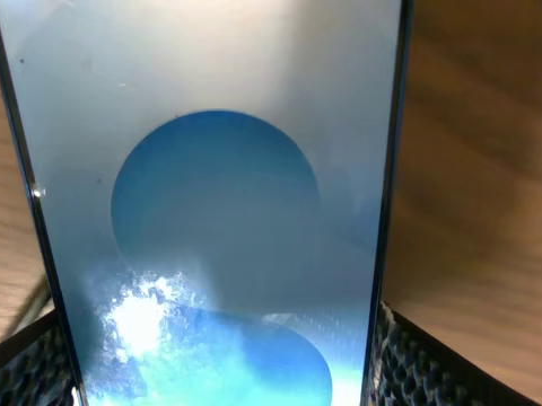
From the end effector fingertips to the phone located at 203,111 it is 5.8 cm.
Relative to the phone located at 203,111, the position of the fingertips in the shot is lower.
